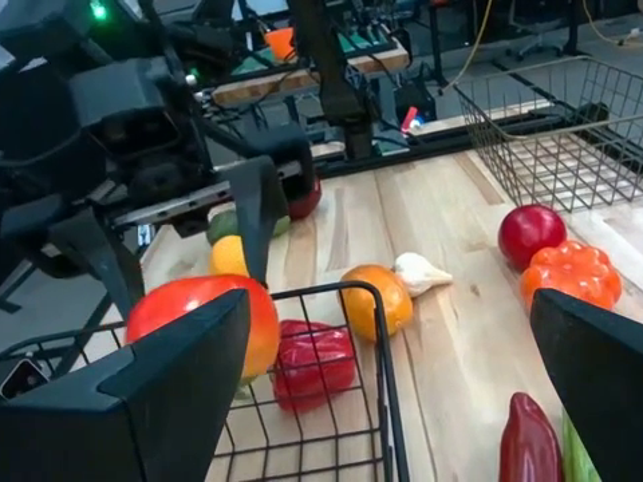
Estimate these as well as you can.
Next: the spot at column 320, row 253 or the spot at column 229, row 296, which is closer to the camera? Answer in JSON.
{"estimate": "spot at column 229, row 296"}
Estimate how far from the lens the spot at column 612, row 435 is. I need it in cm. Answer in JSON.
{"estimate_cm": 7.5}
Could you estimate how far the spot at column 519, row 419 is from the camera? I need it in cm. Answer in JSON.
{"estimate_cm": 28.0}
